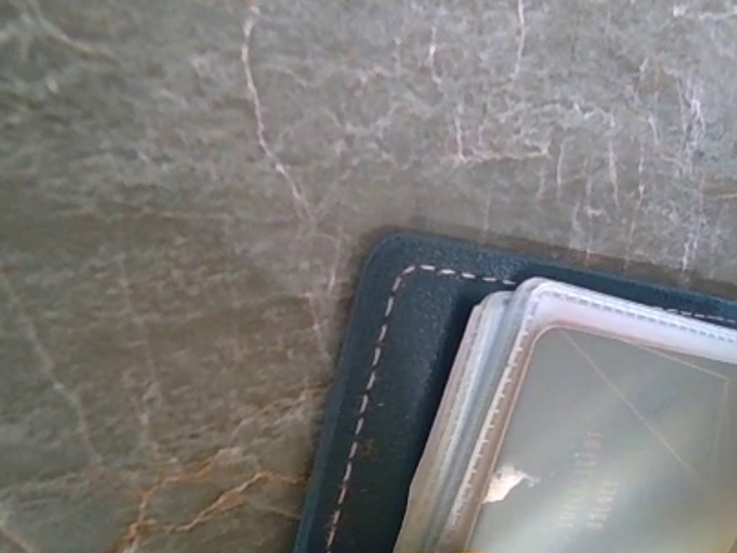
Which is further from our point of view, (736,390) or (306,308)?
(736,390)

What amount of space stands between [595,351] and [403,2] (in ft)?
0.16

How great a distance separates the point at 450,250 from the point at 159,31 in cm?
3.7

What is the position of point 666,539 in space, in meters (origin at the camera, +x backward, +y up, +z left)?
(-0.106, -0.041, -0.047)

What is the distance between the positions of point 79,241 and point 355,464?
4.0 cm

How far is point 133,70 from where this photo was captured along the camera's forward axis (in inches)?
2.58

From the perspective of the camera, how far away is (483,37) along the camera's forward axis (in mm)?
78

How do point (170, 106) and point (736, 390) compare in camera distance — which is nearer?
point (170, 106)

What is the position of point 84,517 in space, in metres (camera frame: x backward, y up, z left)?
(-0.076, -0.025, 0.029)

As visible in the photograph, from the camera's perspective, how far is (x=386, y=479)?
0.284ft

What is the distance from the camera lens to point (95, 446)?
0.243 ft

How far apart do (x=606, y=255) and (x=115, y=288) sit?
62mm

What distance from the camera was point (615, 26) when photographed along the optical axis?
0.280ft

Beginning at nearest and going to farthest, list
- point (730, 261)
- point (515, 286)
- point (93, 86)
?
point (93, 86) → point (515, 286) → point (730, 261)

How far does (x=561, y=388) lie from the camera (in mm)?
90

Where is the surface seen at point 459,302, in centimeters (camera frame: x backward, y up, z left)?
(-8.4, -0.3, -1.1)

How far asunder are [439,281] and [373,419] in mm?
18

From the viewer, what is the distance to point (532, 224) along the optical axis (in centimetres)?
8.9

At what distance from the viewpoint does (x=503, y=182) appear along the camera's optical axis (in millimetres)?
85

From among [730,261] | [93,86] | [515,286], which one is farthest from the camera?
[730,261]

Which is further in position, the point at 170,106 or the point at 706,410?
the point at 706,410

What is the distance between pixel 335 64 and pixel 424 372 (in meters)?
0.04

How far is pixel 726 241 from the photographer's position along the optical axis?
0.11 m
